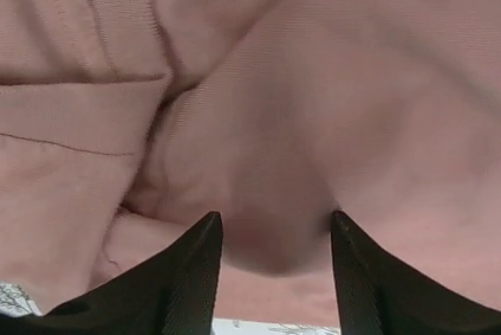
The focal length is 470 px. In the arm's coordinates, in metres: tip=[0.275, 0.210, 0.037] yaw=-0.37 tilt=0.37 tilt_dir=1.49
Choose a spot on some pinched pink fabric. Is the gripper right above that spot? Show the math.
Pinched pink fabric: pixel (416, 52)
Going straight down, the gripper lands at: (278, 205)
Error right in the image ≈ 0.039 m
Error up in the image ≈ 0.052 m
Image right, in the arm's axes = (cos(yaw), sin(yaw)) = (cos(-0.37), sin(-0.37)) = (0.932, -0.362)
Image up, in the arm's axes = (-sin(yaw), cos(yaw)) = (0.362, 0.932)
Move = error right · image right + error up · image up = 0.039 · (0.932, -0.362) + 0.052 · (0.362, 0.932) = (0.055, 0.034) m
Target = tip + move = (0.275, 0.210) + (0.055, 0.034) = (0.330, 0.244) m
Length of the move = √(0.055² + 0.034²) = 0.065 m
Lined up (within 0.02 m)? 0.065 ≥ 0.02, so no
